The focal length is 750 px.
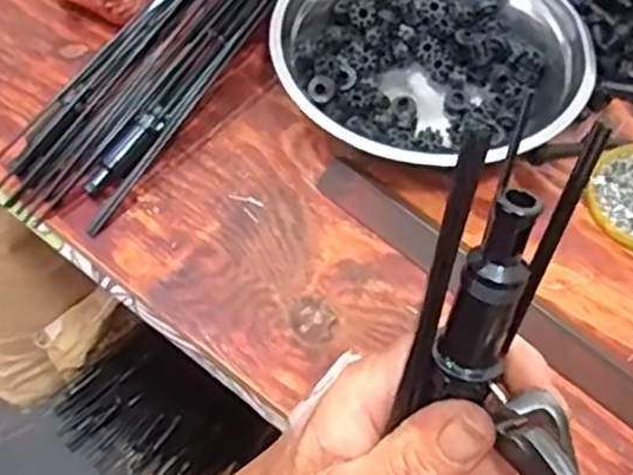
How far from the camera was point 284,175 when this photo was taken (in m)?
0.539

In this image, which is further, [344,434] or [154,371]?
[154,371]

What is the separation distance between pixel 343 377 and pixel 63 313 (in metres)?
0.948

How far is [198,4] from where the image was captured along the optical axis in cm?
55.6

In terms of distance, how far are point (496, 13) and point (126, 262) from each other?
1.146 feet

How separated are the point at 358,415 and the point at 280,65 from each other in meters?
0.329

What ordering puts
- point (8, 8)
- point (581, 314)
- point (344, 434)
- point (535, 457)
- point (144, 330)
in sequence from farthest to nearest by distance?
point (144, 330), point (8, 8), point (581, 314), point (344, 434), point (535, 457)

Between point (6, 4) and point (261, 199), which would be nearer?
point (261, 199)

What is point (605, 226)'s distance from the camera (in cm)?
51.3

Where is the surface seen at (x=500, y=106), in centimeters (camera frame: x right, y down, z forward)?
(13.6, -9.7, 55.2)

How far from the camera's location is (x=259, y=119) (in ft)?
1.877

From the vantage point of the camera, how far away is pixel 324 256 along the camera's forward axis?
19.90 inches

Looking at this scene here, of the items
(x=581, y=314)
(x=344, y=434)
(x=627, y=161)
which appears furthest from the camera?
(x=627, y=161)

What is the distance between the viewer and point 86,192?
526 millimetres

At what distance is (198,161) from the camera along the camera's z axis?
1.803 ft

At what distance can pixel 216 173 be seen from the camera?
1.785 ft

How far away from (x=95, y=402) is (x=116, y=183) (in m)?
0.770

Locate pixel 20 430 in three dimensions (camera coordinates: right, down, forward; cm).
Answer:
(-47.1, 30.8, 121.1)

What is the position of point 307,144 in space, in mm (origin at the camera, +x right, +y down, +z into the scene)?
(-7, -68, 553)

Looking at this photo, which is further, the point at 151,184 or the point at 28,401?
the point at 28,401

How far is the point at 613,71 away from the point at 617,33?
3.8cm

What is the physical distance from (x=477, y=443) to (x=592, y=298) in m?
0.285

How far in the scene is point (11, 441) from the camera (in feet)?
3.964
